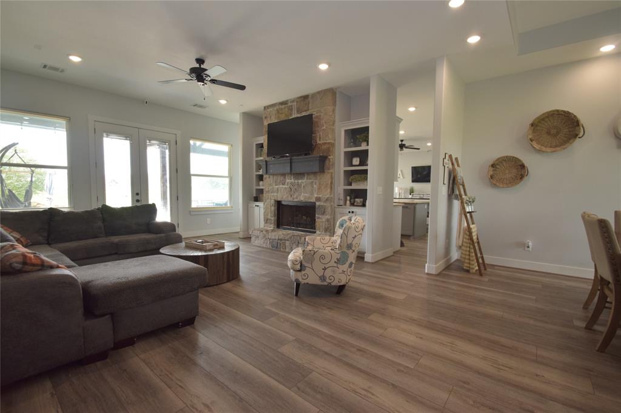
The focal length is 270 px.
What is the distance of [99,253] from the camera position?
11.4ft

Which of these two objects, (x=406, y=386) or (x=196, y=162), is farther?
(x=196, y=162)

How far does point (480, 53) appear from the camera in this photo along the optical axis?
3533mm

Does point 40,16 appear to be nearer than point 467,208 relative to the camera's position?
Yes

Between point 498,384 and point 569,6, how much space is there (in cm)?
398

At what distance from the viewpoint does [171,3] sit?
2594 mm

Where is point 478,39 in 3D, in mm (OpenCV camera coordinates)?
(1989, -1982, 3164)

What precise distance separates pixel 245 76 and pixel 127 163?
3198mm

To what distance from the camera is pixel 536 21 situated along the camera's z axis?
328cm

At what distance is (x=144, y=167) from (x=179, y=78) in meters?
2.25

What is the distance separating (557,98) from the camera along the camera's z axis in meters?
3.84

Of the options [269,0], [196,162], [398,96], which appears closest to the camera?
[269,0]

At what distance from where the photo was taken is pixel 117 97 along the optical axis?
534 centimetres

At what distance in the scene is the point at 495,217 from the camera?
172 inches

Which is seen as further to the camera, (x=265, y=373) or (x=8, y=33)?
(x=8, y=33)

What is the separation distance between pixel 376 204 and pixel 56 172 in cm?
554

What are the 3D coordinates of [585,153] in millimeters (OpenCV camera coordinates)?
(3784, -730, 3684)

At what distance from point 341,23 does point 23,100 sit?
5145 millimetres

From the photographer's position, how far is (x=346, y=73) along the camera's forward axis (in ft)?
13.8

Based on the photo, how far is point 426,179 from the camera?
31.2 ft

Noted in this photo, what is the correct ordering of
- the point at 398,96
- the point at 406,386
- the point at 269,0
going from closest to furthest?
the point at 406,386
the point at 269,0
the point at 398,96

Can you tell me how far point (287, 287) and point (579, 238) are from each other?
4.10 m

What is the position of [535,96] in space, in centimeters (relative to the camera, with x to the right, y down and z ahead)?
(335, -164, 398)
